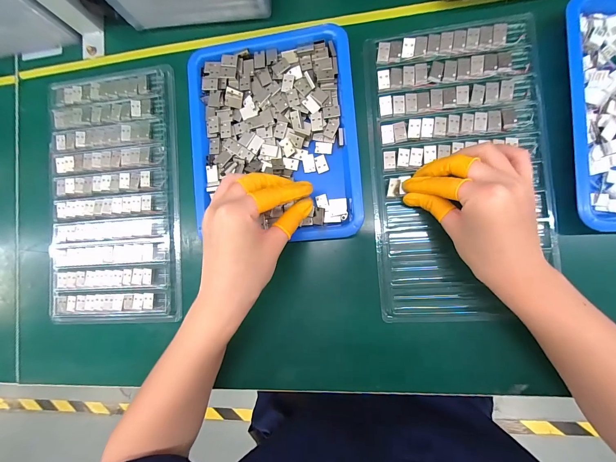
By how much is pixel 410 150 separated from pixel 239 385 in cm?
29.9

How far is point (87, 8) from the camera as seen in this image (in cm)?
33.1

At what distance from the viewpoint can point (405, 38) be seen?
0.29m

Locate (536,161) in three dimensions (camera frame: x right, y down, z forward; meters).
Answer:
(0.220, -0.067, 0.278)

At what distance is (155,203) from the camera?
33.7 centimetres

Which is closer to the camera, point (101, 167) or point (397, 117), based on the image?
point (397, 117)

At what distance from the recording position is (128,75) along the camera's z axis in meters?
0.34

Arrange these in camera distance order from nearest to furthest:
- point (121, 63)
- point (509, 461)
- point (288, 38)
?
point (509, 461), point (288, 38), point (121, 63)

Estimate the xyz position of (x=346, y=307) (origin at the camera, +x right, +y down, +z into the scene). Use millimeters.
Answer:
(43, 87, 326)

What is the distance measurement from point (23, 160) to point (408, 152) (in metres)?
0.48

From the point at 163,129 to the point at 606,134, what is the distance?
445 mm

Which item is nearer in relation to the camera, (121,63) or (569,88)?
(569,88)

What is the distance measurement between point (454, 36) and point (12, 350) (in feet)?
2.07

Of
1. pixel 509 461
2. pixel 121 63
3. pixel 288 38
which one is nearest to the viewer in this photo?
pixel 509 461

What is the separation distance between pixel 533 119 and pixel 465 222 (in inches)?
5.63

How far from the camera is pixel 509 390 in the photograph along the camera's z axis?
0.28 m

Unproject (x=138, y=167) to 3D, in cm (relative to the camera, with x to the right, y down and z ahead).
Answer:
(-19.8, -7.5, 34.1)

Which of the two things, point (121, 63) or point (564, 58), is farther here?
point (121, 63)

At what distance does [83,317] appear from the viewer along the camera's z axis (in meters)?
0.34

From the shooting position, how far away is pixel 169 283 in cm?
33.0

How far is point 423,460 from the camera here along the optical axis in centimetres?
23.4

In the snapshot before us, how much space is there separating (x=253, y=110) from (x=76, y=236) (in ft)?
0.85

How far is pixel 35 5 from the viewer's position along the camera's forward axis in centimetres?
31.3
